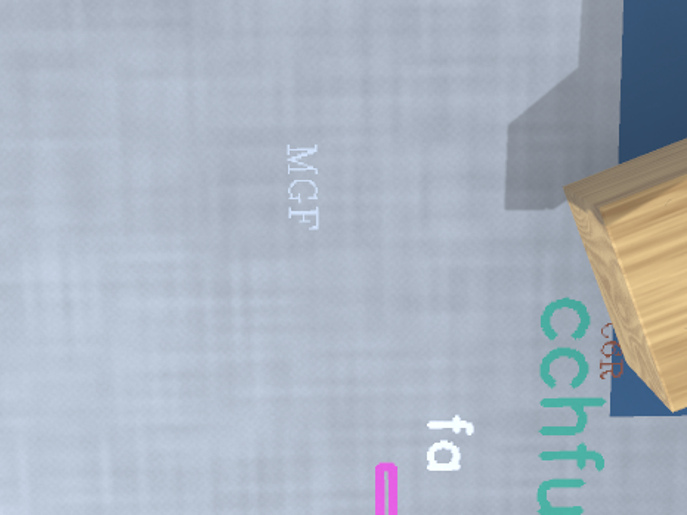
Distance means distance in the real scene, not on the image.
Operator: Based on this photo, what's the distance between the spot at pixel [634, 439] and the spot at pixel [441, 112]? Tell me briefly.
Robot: About 0.102 m, straight-line.
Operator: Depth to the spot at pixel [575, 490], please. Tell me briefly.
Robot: Roughly 0.266 m from the viewpoint.
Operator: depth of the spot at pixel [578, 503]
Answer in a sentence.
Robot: It's 0.267 m away.
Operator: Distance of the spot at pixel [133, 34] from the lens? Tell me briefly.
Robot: Close to 0.244 m.
